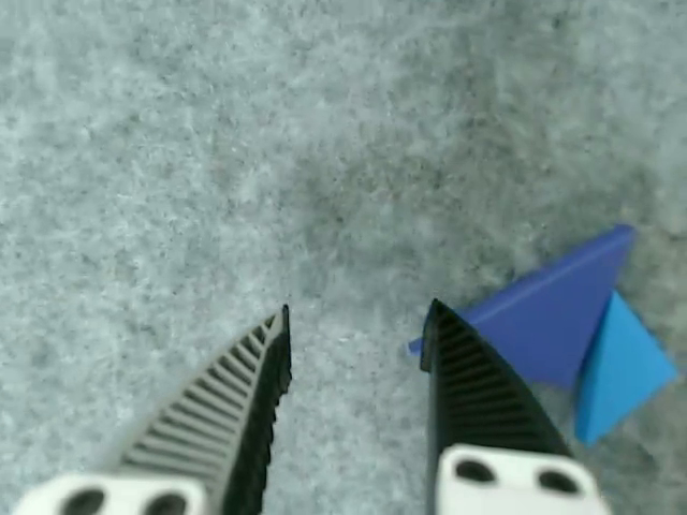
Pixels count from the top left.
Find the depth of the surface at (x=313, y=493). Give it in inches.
5.6
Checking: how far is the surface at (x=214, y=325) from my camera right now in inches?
5.2
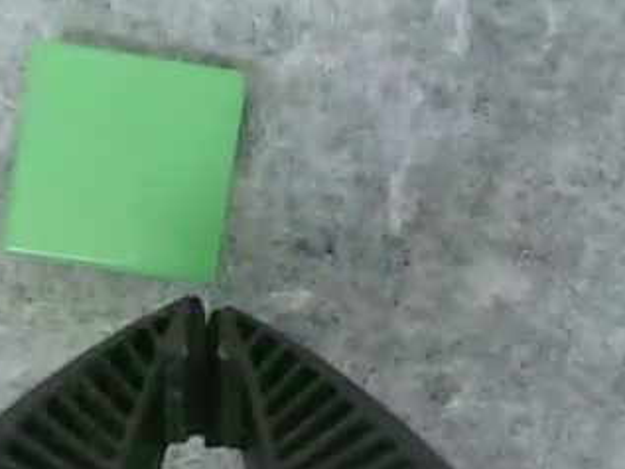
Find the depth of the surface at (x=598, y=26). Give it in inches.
6.5
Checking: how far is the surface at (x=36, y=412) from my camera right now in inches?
4.0
